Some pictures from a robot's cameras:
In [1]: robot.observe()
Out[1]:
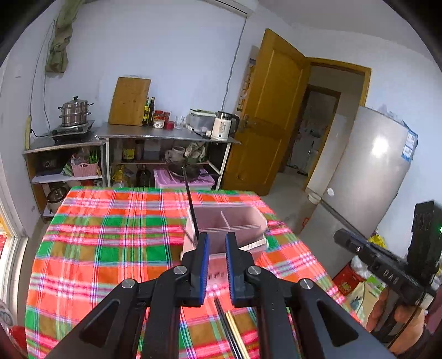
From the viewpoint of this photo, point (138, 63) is 1.05m away.
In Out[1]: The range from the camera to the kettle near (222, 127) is 1.34m.
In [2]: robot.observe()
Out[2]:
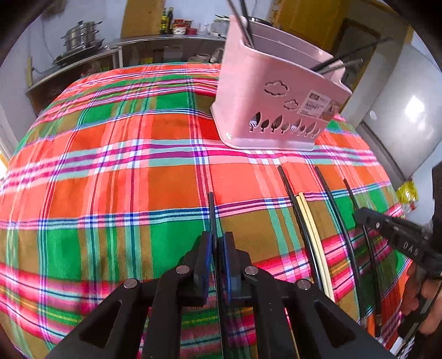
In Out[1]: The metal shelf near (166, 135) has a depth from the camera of 1.18m.
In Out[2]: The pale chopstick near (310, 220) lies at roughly 0.15m from the camera.
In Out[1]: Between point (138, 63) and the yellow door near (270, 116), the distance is 1.44m.
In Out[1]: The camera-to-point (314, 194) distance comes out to 2.70m.
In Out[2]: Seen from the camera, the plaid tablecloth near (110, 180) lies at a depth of 0.13m.
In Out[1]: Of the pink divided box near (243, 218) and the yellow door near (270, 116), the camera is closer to the pink divided box.
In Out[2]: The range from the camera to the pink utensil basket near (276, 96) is 0.14m.
